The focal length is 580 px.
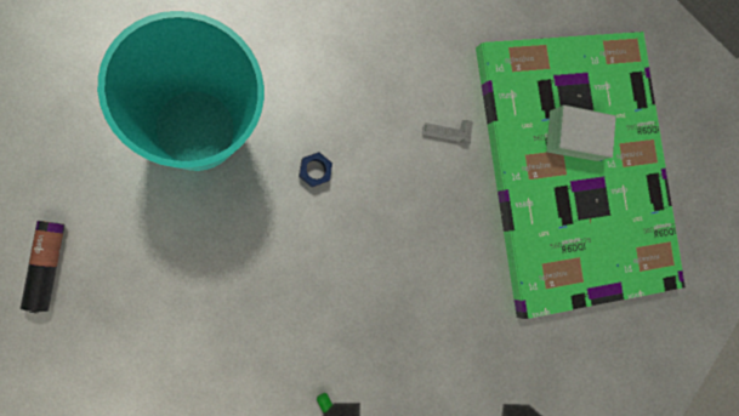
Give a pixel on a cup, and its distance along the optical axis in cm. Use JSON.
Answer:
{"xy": [181, 90], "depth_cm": 35.2}

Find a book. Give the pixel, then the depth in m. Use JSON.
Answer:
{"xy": [573, 201], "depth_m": 0.405}

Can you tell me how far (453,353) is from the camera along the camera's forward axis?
389 mm

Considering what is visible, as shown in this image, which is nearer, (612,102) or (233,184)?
(233,184)

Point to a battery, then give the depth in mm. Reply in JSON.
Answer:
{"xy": [43, 267], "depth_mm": 324}

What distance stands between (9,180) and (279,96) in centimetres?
16.3

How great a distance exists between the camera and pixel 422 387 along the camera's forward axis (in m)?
0.383

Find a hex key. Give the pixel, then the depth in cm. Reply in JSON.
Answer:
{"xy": [450, 131], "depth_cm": 39.2}

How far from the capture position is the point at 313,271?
0.372 m

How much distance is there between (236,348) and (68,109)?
17.4 centimetres

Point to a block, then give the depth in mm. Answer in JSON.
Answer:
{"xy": [580, 134], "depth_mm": 388}

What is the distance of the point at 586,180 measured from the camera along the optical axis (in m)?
0.409

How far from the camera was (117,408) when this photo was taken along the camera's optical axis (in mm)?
340

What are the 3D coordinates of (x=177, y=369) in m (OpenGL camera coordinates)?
(-0.115, -0.096, -0.349)

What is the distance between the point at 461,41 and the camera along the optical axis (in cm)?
40.6

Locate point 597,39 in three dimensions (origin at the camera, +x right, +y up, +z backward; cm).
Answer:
(16.5, 12.2, -41.9)

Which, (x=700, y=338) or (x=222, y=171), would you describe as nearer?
(x=222, y=171)

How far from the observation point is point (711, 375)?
4.634ft

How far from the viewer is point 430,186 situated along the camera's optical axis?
0.393 m

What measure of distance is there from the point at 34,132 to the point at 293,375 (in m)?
0.210

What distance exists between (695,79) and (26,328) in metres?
0.493

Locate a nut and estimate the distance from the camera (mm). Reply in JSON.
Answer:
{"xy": [320, 160], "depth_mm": 369}
